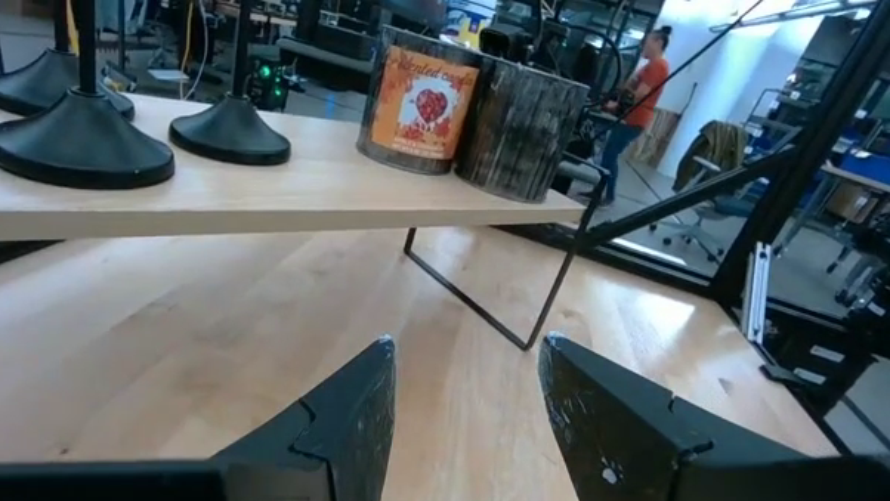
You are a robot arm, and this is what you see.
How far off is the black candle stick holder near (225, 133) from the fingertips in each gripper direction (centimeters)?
11.8 to the left / 3.7 up / 17.6 forward
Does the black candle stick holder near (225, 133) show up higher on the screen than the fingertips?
yes
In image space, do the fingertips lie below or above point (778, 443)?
above
